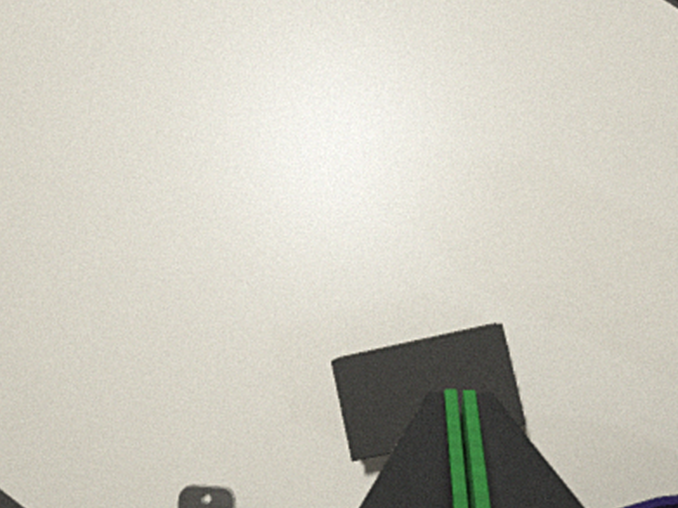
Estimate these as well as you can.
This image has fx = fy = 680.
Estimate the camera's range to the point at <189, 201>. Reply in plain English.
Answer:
The point at <189, 201> lies at roughly 29.5 cm from the camera.
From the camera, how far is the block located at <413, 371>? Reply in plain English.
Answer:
The range from the camera to the block located at <413, 371> is 25.1 cm.
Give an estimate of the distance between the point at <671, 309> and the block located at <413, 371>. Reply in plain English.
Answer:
The distance from the point at <671, 309> to the block located at <413, 371> is 11.2 cm.
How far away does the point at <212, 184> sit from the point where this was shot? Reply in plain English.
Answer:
Along the camera's viewing axis, the point at <212, 184> is 29.4 cm out.
